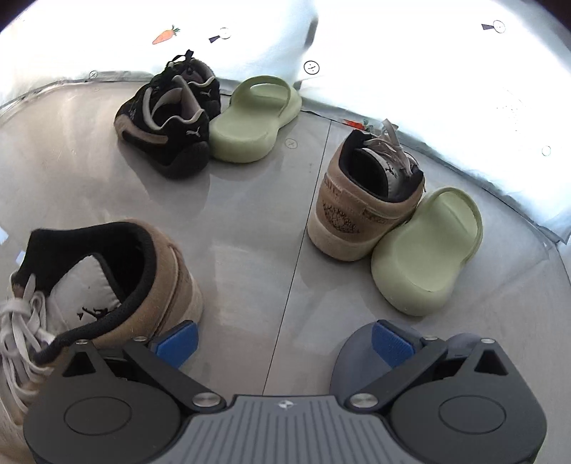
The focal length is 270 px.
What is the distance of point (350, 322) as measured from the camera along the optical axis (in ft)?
0.776

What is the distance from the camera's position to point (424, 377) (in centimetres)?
6.8

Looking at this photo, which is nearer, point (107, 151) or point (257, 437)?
point (257, 437)

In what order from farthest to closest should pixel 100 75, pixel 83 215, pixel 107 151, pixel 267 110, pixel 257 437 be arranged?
pixel 100 75 → pixel 267 110 → pixel 107 151 → pixel 83 215 → pixel 257 437

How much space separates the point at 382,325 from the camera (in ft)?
0.396

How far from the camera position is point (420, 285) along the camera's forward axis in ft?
0.773

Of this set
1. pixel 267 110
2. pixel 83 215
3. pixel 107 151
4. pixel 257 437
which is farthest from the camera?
pixel 267 110

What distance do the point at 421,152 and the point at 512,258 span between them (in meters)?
0.288

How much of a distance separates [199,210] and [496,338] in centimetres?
40.5

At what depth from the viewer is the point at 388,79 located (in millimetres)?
374

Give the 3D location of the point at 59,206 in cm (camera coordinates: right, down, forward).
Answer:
(-27.6, -6.5, 23.4)

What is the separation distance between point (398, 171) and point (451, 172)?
34.0 cm

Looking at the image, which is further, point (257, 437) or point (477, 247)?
point (477, 247)

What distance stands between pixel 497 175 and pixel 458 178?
0.372 ft

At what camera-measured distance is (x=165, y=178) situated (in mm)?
287

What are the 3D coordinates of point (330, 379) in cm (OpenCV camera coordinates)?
(3.7, 9.9, 20.3)

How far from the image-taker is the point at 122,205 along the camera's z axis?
0.834 ft

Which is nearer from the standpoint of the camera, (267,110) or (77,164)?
(77,164)

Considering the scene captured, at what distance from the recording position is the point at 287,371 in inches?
7.90

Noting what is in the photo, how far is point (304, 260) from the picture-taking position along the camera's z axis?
26.4 cm

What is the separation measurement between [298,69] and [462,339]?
1.631ft

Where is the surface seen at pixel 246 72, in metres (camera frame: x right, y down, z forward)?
(-0.077, -0.370, 0.427)

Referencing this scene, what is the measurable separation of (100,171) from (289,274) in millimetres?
281
